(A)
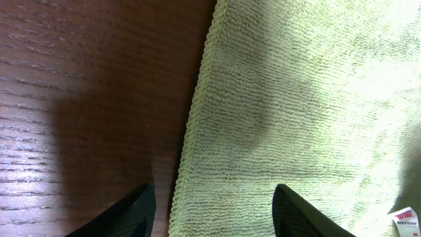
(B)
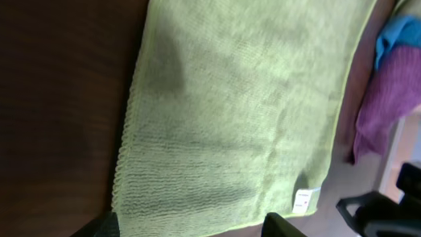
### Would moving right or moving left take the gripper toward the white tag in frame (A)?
right

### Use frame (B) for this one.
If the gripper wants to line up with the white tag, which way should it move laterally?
right

